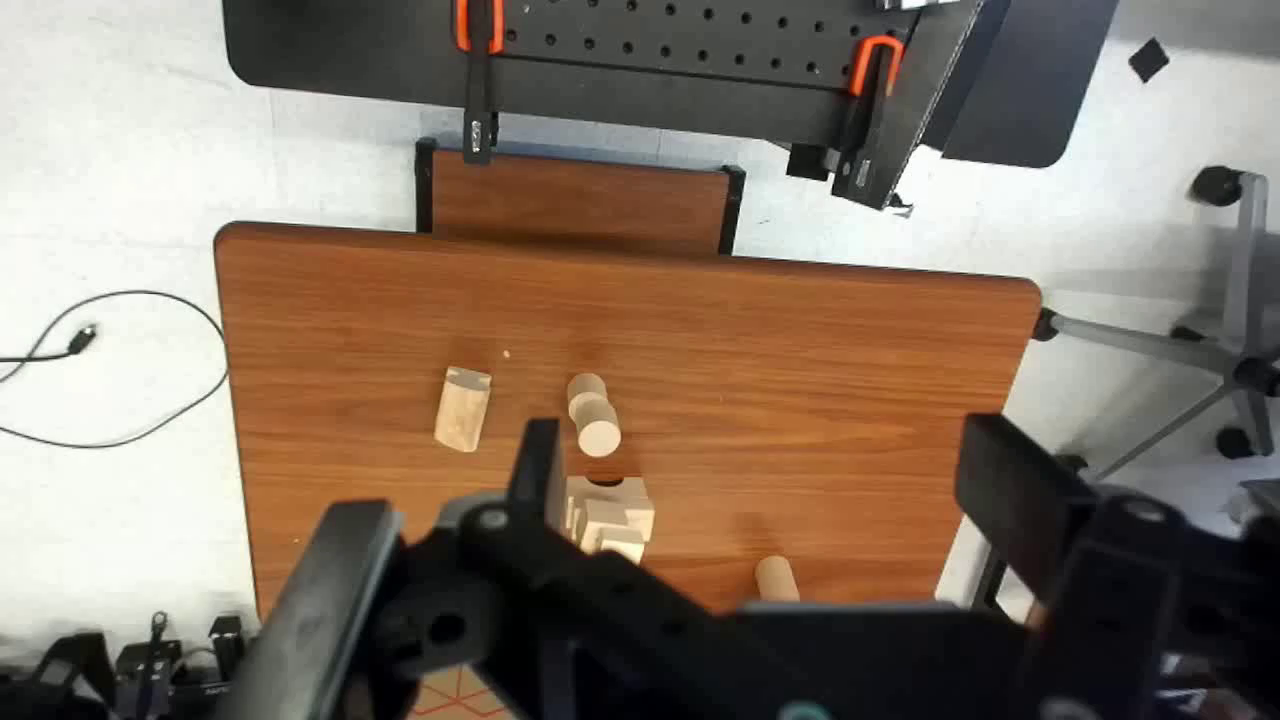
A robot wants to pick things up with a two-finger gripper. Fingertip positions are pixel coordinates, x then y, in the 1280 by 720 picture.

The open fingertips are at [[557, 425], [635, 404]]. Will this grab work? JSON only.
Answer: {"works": true}

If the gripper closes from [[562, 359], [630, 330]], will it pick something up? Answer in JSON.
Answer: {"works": false, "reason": "misses"}

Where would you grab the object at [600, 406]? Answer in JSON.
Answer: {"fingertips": [[562, 417], [629, 409]]}

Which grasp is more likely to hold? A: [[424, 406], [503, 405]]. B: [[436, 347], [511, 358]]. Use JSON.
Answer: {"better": "A", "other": "misses"}

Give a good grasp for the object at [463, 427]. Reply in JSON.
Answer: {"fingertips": [[427, 396], [499, 409]]}

